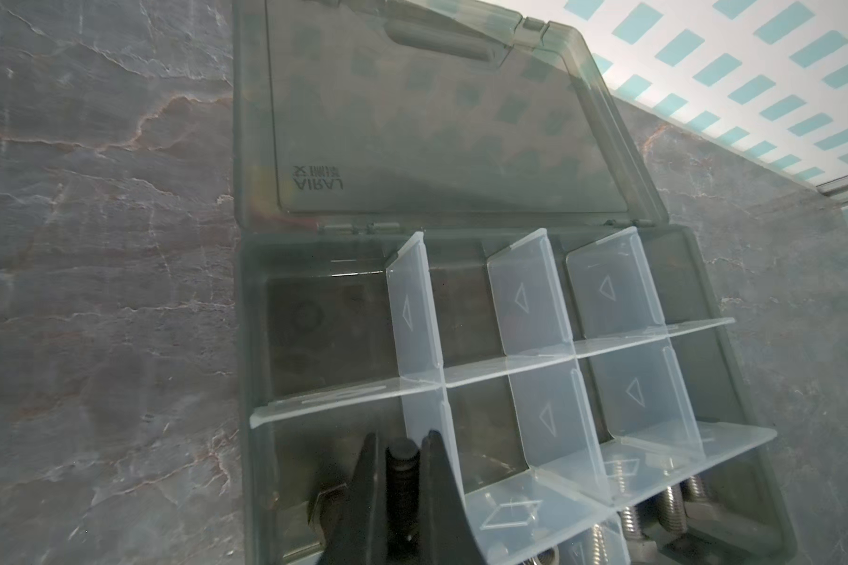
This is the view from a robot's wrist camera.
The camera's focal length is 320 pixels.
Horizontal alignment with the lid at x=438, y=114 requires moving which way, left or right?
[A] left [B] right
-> [B] right
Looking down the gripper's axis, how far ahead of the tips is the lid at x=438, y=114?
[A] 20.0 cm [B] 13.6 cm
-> [A] 20.0 cm
